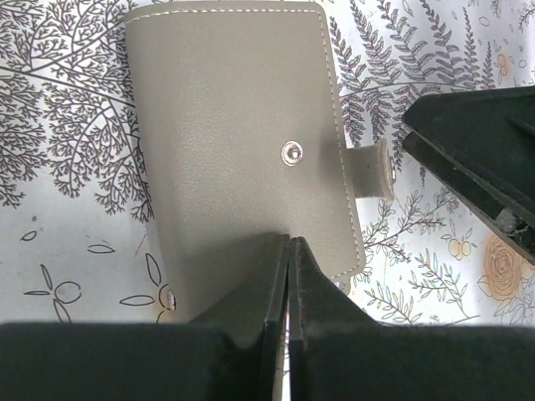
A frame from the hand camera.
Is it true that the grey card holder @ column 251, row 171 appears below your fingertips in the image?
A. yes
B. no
B
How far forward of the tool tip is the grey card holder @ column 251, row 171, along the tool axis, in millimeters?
16 mm.
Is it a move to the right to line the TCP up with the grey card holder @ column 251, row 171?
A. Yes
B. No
B
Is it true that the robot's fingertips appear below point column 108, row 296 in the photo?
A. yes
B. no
B
